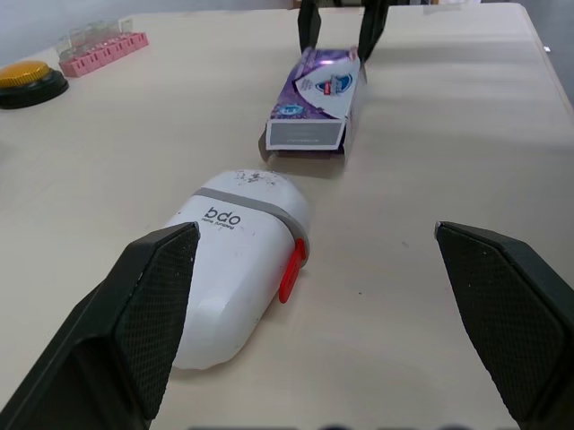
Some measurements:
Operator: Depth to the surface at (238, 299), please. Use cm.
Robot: around 14.3 cm
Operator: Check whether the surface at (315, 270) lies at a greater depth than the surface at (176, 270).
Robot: yep
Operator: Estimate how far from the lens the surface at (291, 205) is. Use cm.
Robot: around 18.2 cm
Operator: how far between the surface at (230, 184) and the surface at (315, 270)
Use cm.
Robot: around 6.7 cm
